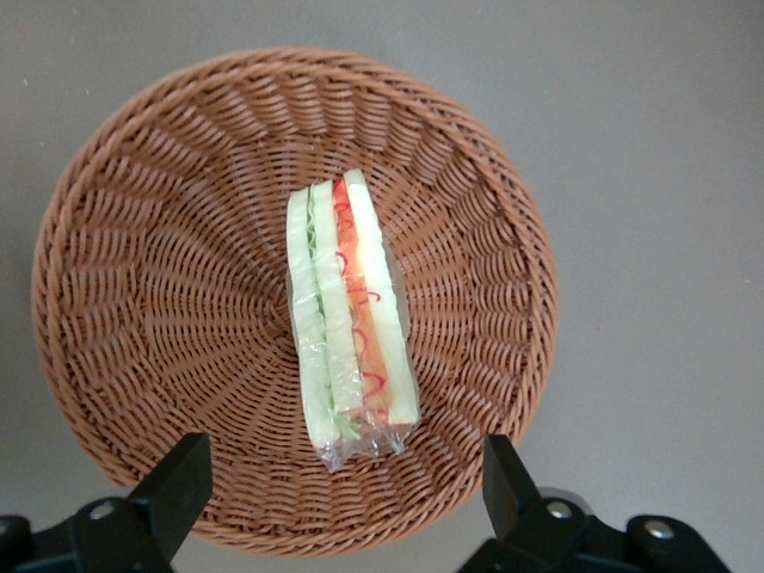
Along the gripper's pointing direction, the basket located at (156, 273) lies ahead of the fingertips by 14.1 centimetres.
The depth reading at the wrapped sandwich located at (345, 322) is 21.2 centimetres.
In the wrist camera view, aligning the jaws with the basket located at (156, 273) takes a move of 13.3 centimetres to the left and 4.2 centimetres up.
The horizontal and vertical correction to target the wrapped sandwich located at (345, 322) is 0.6 centimetres to the left and 3.0 centimetres up.
